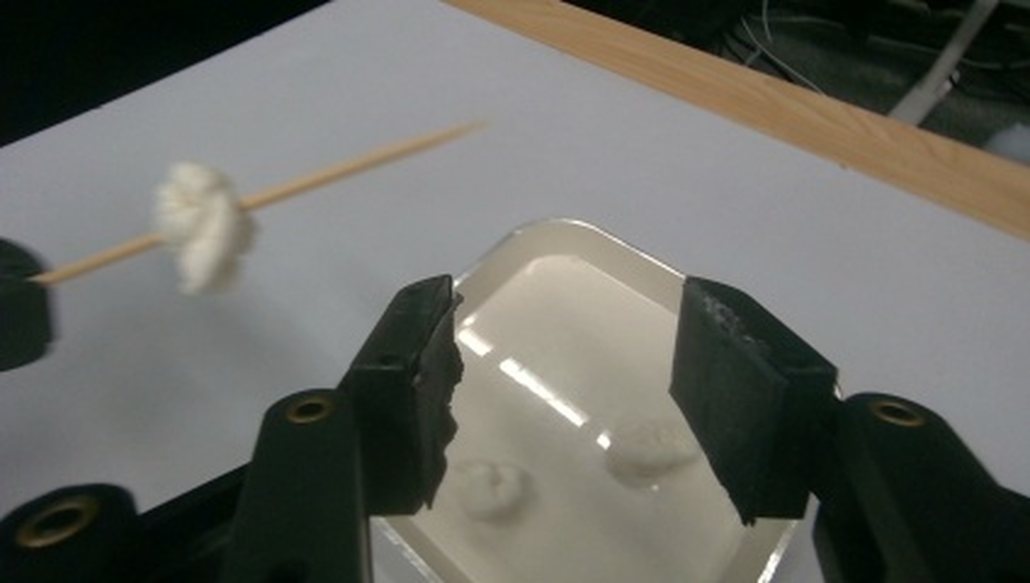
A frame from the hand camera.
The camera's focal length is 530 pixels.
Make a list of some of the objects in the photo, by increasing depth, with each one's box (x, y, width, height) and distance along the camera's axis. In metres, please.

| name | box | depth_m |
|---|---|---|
| white dough piece | [454, 462, 76, 60] | 0.189 |
| white dough piece | [605, 420, 95, 66] | 0.196 |
| white tray | [386, 221, 408, 362] | 0.230 |

